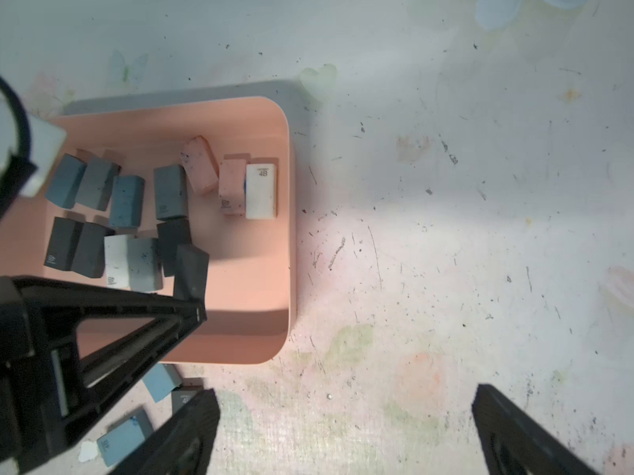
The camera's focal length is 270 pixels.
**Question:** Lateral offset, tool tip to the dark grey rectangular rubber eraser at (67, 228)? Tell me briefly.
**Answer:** About 25.8 cm to the left, I think.

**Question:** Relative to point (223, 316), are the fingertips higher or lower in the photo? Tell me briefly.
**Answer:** The fingertips are lower in the photo.

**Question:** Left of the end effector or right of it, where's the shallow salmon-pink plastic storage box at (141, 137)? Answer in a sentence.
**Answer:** It's left for the shallow salmon-pink plastic storage box at (141, 137).

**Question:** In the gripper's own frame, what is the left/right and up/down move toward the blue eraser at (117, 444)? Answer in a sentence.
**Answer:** Jog 19.7 cm to the left and 16.5 cm down.

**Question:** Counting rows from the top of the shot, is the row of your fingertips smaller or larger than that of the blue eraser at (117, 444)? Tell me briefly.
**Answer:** The row number is smaller for the fingertips.

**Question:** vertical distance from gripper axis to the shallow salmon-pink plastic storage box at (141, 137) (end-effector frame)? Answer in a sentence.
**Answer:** Move 6.0 cm up.

